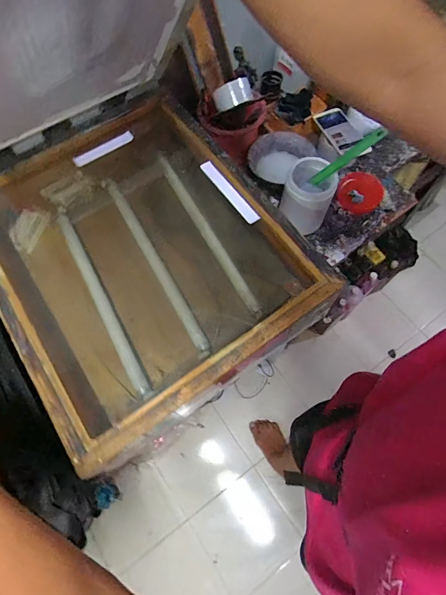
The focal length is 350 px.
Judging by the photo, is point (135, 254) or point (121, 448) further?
point (135, 254)

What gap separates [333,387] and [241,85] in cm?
112.5

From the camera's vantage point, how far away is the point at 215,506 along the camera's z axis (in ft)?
4.10

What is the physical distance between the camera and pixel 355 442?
0.38 metres

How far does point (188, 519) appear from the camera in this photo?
1.23 metres

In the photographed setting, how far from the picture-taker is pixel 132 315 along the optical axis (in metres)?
0.72

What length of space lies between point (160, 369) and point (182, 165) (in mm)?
480

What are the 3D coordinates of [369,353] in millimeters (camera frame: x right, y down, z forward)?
(599, 229, 1422)

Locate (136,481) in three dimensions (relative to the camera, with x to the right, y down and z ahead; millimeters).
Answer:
(-315, 673, 1269)

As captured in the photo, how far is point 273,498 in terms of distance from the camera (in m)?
1.27

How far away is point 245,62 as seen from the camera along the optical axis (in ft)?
2.65

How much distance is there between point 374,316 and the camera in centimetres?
142.3

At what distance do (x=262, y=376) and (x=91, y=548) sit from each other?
0.83 metres

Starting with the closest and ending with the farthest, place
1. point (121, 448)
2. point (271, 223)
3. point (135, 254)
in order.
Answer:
point (121, 448) → point (271, 223) → point (135, 254)

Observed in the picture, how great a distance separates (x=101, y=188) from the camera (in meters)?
0.78

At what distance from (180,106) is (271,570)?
1.42 meters

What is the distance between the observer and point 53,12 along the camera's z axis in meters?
0.37

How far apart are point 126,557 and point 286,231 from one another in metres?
1.26

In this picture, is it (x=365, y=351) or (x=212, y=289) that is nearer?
(x=212, y=289)

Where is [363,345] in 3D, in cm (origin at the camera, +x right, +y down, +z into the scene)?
(57.9, 19.7, 142.7)

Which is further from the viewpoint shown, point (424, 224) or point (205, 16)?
point (424, 224)

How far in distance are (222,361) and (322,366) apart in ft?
3.23

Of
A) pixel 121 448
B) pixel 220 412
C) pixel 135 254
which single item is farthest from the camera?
pixel 220 412
